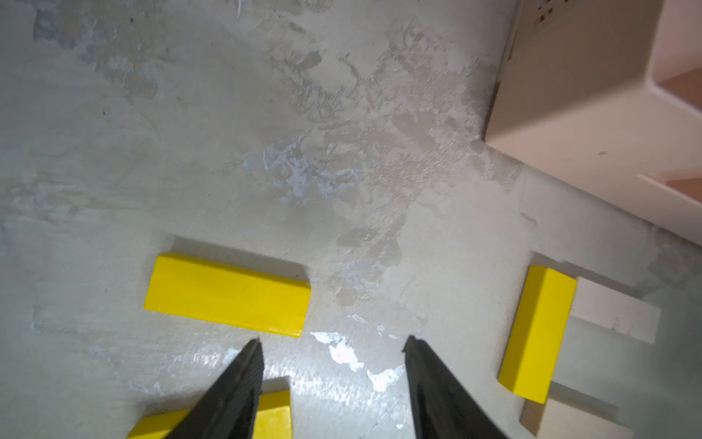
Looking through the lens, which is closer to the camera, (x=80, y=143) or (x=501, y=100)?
(x=80, y=143)

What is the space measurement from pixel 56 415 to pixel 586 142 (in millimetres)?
344

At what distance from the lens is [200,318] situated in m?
0.14

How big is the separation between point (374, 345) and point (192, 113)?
7.54 inches

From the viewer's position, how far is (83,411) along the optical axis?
0.471 feet

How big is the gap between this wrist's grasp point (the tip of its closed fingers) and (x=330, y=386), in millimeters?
96

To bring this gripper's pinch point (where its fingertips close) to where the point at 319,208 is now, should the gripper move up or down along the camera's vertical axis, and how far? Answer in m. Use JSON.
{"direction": "up", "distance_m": 0.054}

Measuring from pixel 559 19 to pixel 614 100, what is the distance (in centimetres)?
7.8

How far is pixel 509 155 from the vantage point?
193 millimetres

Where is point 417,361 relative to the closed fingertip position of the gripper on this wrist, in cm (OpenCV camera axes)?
(2.7, 0.0, -0.6)

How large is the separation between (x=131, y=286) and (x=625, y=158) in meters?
0.31

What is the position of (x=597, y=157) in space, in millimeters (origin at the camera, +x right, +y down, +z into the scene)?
(162, -34, 156)

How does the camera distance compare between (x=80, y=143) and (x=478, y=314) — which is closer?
(x=80, y=143)

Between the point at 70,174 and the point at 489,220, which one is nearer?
the point at 70,174

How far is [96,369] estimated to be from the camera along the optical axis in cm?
14.6

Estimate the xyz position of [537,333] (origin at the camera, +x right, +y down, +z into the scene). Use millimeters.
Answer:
(143, 82, 180)

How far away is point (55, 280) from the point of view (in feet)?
0.47

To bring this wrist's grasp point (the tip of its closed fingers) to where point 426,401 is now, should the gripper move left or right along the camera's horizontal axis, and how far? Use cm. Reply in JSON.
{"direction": "right", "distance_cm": 2.8}

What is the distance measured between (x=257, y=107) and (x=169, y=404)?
18.5 centimetres

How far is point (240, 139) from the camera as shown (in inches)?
6.44

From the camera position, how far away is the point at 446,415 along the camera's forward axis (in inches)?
2.80

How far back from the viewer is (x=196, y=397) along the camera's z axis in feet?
0.51

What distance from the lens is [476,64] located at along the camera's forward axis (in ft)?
0.64

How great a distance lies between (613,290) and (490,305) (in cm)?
10.3

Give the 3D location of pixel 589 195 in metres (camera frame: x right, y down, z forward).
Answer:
(0.212, -0.015, 0.211)
